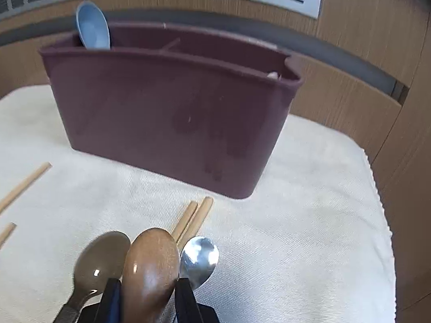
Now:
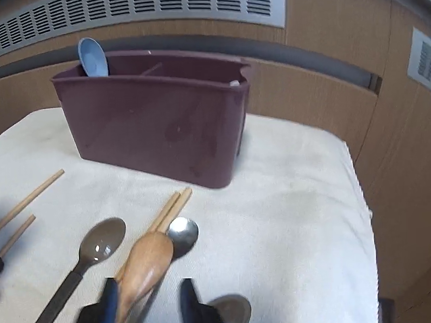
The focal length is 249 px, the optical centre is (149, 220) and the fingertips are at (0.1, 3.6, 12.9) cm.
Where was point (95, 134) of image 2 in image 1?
[90, 120]
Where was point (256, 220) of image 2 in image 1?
[283, 242]
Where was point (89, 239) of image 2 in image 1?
[85, 260]
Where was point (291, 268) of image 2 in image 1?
[320, 301]
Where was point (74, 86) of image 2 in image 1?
[67, 60]
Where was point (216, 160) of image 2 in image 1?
[242, 164]
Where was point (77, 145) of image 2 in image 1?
[67, 132]
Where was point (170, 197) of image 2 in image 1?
[185, 209]
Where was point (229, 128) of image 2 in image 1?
[268, 127]
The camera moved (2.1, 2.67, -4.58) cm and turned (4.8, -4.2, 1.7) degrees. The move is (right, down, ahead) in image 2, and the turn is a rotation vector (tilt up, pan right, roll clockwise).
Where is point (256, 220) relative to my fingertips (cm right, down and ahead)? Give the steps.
Match in image 1: (283, 242)
Lens distortion: too large to triangulate
Depth ~ 20.5 cm
Right of the camera ~ 9.4 cm
Down from the camera ~ 0.1 cm
From the fingertips = (right, down, depth) - fingertips = (9.4, 0.1, 20.5) - (0.1, 3.6, 12.9) = (9.3, -3.5, 7.6) cm
Between the fingers? no
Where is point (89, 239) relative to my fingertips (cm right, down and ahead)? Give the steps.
Match in image 1: (85, 260)
Lens distortion: small
Corrected for the turn = (85, 260) rotated by (-4.8, 4.2, -1.7) degrees = (105, 283)
Disparity in y = 283 - 239 = 44 px
Pixels from centre = 283 - 220 = 63 px
Depth = (focal length * move down - pixels from centre * move ahead) / disparity = (249 * 2.67 - 63 * (-4.58)) / 44 = (664.83 - (-288.54)) / 44 = 953.37 / 44 = 21.7 cm
Right of the camera ~ -5.4 cm
Down from the camera ~ 1.7 cm
From the fingertips = (right, down, depth) - fingertips = (-5.4, 1.7, 21.7) - (0.1, 3.6, 12.9) = (-5.5, -1.9, 8.8) cm
Between the fingers? no
